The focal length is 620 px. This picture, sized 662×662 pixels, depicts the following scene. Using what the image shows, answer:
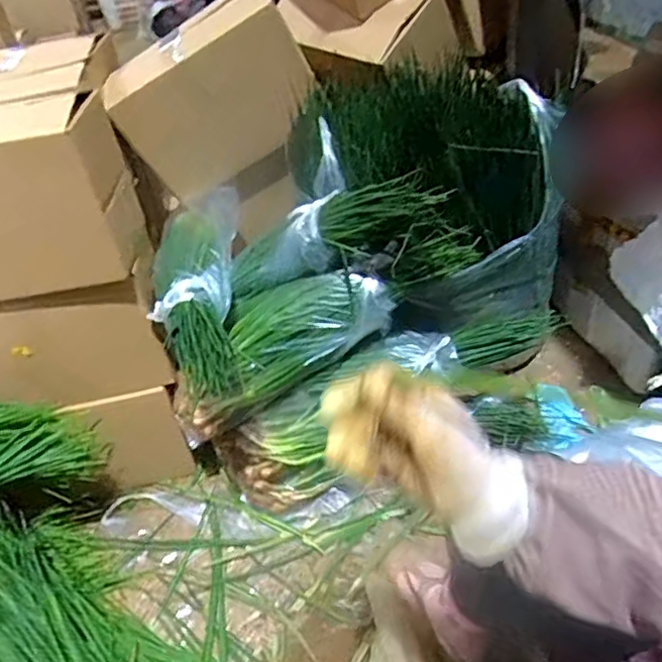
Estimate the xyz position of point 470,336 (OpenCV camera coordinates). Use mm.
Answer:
(219, 9, 965)

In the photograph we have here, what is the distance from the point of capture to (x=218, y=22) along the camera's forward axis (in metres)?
1.162

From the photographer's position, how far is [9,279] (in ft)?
2.971

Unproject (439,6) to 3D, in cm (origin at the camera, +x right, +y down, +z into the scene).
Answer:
(20.3, -60.6, 114.9)

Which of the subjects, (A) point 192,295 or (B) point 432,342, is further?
(B) point 432,342

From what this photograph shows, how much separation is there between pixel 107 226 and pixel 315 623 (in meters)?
0.659

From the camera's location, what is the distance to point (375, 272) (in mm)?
929

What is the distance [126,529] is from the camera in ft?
3.629

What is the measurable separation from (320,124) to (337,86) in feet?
0.717

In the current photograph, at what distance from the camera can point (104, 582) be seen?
100.9 centimetres

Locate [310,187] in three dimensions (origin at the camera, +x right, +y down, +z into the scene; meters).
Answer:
(-0.035, -0.242, 1.035)

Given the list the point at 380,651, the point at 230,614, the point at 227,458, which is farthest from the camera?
the point at 227,458

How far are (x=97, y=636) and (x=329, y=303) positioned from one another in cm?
57.5

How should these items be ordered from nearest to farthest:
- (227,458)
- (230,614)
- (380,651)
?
(380,651) → (230,614) → (227,458)

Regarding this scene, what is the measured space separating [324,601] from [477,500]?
2.112 feet

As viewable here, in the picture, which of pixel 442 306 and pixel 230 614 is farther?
pixel 442 306

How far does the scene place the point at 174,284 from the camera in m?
0.937

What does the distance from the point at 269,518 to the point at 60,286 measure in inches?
19.95

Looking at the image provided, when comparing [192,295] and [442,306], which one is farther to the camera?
[442,306]

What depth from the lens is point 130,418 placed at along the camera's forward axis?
109.0 centimetres

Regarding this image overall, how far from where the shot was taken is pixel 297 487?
1.029m

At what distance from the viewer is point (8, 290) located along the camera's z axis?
915 mm

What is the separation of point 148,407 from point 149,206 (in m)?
0.532
